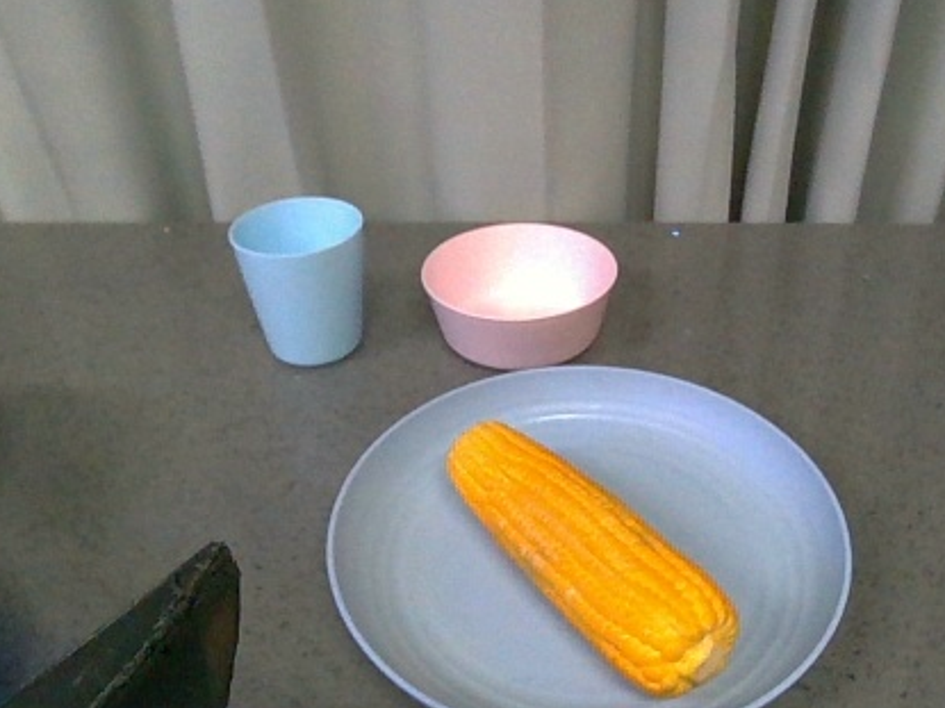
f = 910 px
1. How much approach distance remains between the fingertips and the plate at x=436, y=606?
The axial distance from the jaws to the plate at x=436, y=606 is 203 mm.
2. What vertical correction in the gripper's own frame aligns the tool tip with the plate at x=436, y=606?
In the end effector's frame, the vertical correction needed to align with the plate at x=436, y=606 is 211 mm down.
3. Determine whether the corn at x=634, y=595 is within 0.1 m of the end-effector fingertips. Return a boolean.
False
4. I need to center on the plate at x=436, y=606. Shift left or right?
Relative to my fingers, the plate at x=436, y=606 is on my left.
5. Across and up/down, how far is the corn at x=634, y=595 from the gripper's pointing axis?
The alignment correction needed for the corn at x=634, y=595 in the gripper's own frame is 28 mm right and 174 mm down.
